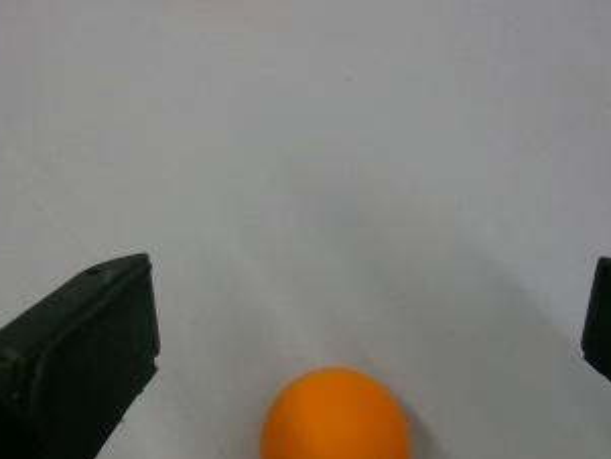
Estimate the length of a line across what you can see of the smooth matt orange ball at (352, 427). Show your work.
Real span ≈ 3.7 cm
Endpoints: (262, 427), (406, 427)
Span in the image = 406 - 262 = 144 px
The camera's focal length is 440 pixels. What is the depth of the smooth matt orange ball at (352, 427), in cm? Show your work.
Depth = focal length · real span / span in the image = 440 · 3.7 / 144 = 11.3 cm
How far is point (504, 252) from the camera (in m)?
0.171
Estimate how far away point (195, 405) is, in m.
0.140
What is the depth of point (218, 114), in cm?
19.6
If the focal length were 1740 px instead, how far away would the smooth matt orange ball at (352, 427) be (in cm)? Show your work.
Depth = focal length · real span / span in the image = 1740 · 3.7 / 144 = 44.7 cm
